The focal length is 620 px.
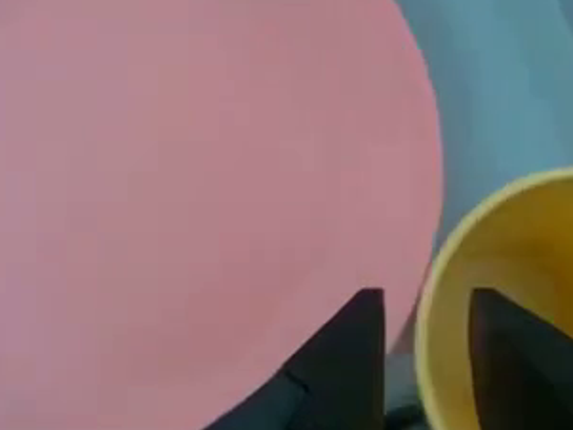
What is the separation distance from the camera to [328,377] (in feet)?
0.230

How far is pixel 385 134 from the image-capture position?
0.236m

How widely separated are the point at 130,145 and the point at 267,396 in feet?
0.657

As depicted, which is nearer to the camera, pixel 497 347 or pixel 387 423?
pixel 497 347

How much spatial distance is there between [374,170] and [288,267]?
1.95 inches

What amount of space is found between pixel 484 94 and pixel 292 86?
7.7 centimetres

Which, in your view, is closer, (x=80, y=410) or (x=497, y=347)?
(x=497, y=347)

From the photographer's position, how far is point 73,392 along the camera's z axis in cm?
24.6

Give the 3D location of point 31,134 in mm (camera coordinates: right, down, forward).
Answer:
(-99, -32, 259)

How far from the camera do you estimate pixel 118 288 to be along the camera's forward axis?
0.247 m

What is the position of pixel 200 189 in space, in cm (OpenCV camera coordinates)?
(-3.2, -1.0, 24.7)

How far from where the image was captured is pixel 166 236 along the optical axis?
0.807 feet

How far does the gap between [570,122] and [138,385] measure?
0.197 metres

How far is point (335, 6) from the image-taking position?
0.798ft

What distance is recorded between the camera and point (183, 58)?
0.833 feet

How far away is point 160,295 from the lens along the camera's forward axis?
0.244 m

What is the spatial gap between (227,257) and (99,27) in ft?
0.350

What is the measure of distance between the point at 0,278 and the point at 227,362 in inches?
3.70

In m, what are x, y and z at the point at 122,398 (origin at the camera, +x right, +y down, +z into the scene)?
(-0.060, 0.069, 0.242)

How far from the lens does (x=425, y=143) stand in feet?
0.758
